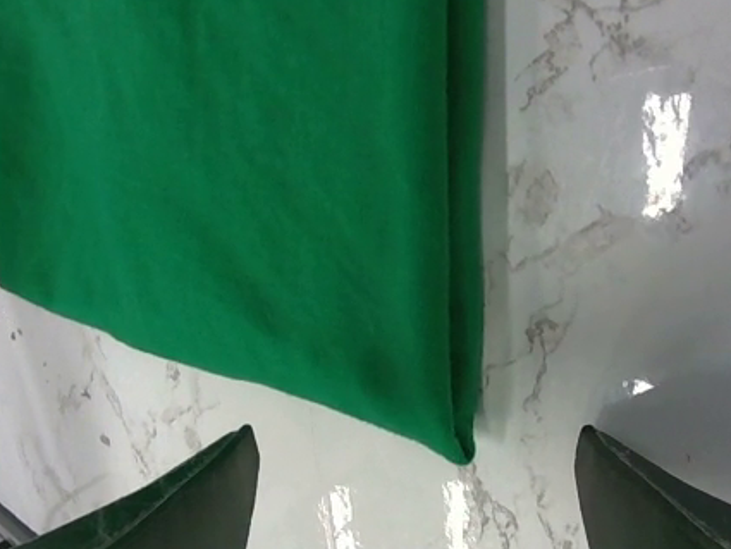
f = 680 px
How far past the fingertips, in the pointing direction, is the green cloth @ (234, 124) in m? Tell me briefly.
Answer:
0.07 m.
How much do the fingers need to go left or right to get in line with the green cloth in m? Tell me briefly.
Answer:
Looks like 0.04 m to the left.
